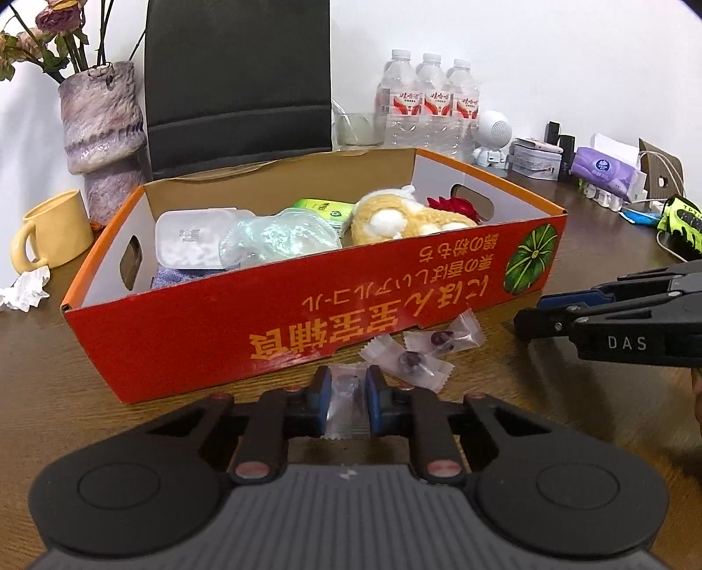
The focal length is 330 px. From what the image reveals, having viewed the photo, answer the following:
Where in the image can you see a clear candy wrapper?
[348,407]

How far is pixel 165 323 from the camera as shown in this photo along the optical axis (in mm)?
131

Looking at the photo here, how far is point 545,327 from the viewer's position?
0.171m

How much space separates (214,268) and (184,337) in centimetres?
7.8

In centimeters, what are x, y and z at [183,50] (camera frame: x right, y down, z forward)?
(-21.2, -31.2, 29.1)

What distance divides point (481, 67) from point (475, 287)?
22.40 inches

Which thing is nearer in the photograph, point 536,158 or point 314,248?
point 314,248

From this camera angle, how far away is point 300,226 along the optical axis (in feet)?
0.597

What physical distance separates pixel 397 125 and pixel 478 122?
6.95 inches

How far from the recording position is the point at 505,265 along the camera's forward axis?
202 millimetres

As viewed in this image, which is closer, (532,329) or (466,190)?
(532,329)

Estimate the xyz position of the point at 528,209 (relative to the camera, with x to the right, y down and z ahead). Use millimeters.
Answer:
(153, -72, 243)

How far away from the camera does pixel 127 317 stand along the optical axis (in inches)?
4.77

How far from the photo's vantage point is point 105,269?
0.160 metres

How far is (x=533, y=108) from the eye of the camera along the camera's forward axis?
0.576m

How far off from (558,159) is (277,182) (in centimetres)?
63.0

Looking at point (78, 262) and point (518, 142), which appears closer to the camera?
point (78, 262)

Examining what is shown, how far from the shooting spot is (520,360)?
182 millimetres
